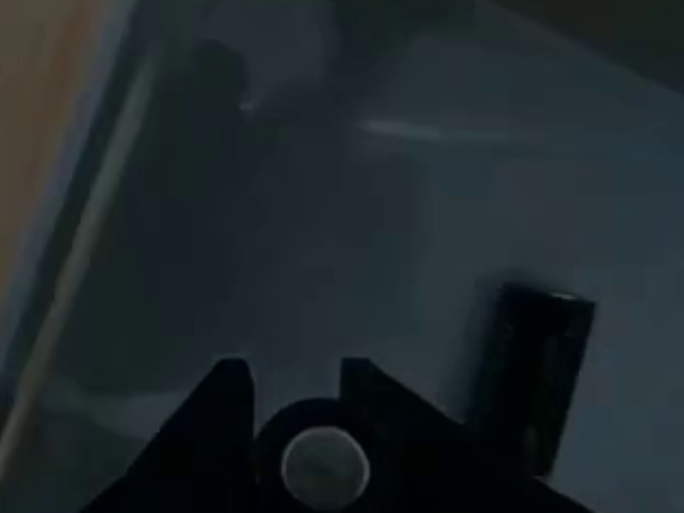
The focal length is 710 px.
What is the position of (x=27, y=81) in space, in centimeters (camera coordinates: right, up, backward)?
(-5.1, 2.9, -10.9)

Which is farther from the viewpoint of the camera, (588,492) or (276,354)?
(588,492)

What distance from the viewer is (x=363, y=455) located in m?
0.078

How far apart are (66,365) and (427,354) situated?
0.242 feet

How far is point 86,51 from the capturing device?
112mm

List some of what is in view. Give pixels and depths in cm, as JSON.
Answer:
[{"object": "battery", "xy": [322, 470], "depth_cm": 7.6}]

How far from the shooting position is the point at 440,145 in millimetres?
142

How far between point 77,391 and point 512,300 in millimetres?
92

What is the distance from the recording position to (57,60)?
110 millimetres

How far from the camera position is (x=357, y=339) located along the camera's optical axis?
0.147 metres

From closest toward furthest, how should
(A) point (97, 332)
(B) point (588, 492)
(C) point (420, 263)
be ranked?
(A) point (97, 332), (C) point (420, 263), (B) point (588, 492)

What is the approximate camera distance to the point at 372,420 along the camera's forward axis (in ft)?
0.281

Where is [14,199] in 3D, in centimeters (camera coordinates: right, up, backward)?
(-5.5, 1.0, -11.2)

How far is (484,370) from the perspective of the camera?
0.520 ft

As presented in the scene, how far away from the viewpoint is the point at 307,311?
0.463 ft

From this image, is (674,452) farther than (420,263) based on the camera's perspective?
Yes

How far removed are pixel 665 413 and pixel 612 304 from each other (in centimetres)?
3.3

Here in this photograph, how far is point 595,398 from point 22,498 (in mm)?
126
